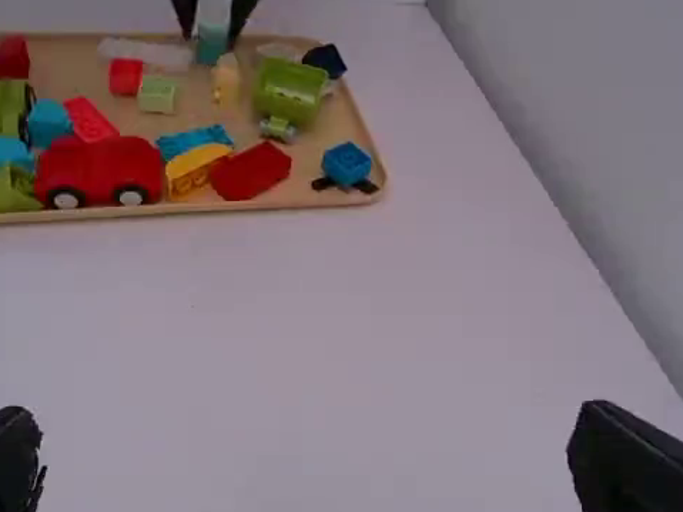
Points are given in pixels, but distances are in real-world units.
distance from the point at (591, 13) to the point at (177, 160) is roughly 15.7 inches
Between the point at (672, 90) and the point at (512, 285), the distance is 7.7 inches.
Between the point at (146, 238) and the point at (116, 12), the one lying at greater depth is the point at (116, 12).
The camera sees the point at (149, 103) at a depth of 20.0 inches.
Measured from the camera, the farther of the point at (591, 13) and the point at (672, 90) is the point at (591, 13).
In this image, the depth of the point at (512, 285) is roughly 18.5 inches.
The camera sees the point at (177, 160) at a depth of 17.3 inches.
